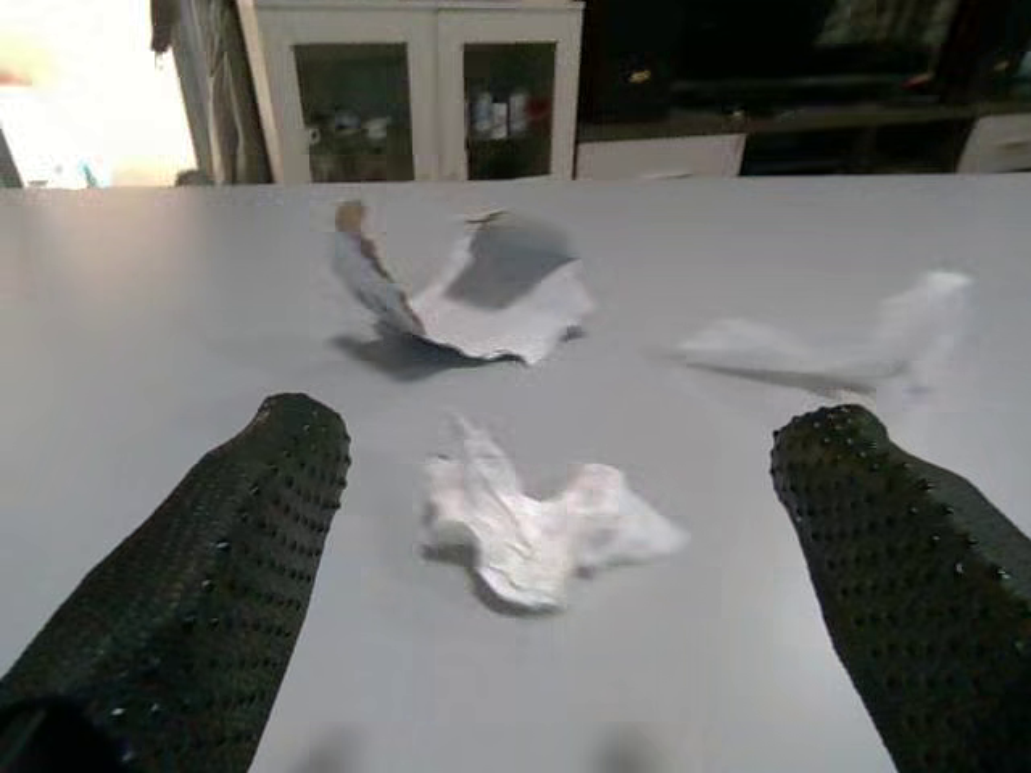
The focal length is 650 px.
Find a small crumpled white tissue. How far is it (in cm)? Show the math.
Location: (538, 522)
Opposite edges: (425, 494), (642, 561)
Size in the image = √((642 - 425)² + (561 - 494)²) = 227 px
Real size ≈ 8.6 cm
Distance from the camera = focal length × real size / size in the image = 650 × 8.6 / 227 = 24.6 cm
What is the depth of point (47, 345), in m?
0.38
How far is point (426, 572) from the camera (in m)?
0.23
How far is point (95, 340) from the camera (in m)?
0.39
